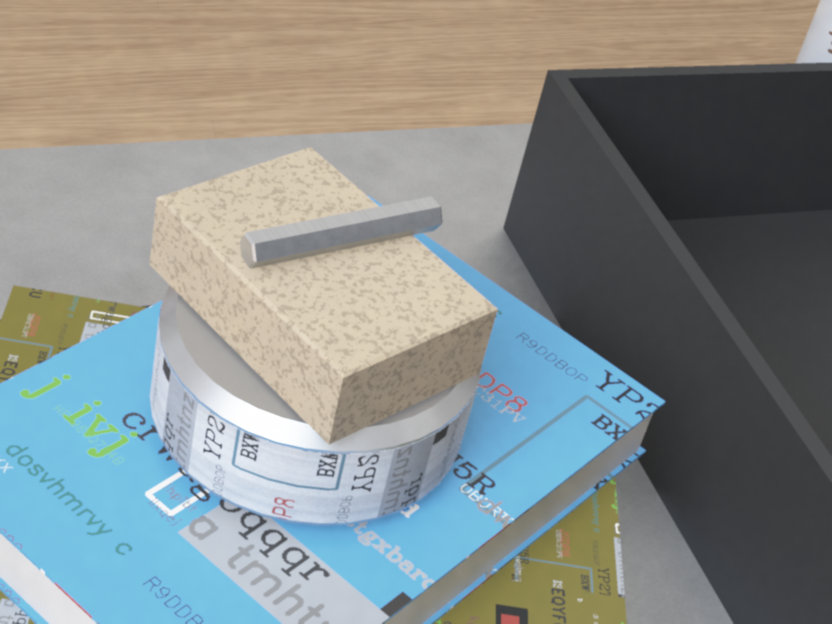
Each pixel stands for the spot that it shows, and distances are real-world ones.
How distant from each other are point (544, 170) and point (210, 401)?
9.70 inches

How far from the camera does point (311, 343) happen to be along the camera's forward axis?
14.64 inches

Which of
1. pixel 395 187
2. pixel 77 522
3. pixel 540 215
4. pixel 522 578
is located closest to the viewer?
pixel 77 522

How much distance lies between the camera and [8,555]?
1.294ft

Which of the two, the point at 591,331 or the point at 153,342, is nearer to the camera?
the point at 153,342

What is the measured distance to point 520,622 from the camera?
42.4 centimetres

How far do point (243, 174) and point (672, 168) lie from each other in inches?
10.64

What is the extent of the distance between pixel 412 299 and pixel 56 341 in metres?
0.134

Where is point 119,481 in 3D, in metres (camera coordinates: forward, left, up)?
(0.407, 0.075, -0.043)

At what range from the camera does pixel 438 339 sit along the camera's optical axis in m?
0.384

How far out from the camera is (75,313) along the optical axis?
483 mm

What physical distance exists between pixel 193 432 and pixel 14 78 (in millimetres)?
1793

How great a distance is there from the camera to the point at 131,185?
61.6 cm

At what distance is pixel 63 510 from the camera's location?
1.299 ft

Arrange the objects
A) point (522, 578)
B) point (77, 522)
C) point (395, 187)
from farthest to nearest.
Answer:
point (395, 187) > point (522, 578) > point (77, 522)

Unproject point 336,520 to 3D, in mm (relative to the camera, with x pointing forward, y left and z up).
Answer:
(402, 20, -52)

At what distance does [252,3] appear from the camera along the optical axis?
2.352 metres

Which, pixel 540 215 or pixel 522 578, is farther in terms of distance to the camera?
pixel 540 215

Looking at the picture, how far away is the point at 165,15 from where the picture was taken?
7.490 feet

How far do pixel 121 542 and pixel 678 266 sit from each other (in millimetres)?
214

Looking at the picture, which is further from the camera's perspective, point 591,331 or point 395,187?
point 395,187

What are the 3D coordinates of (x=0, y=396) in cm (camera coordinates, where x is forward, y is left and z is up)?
(42.1, 11.0, -2.2)

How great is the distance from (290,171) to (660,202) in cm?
26.7
